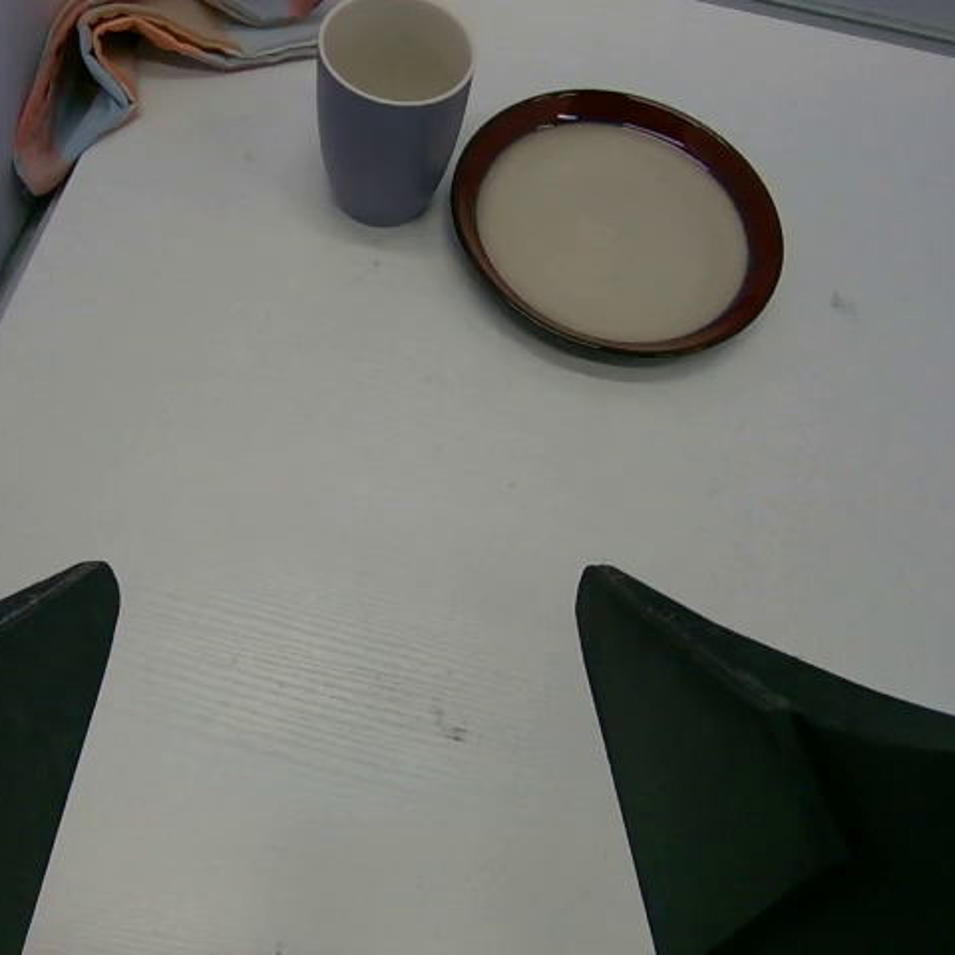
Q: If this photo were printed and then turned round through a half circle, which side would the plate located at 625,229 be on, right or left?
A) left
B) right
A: A
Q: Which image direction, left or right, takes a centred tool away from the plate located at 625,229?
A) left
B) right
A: A
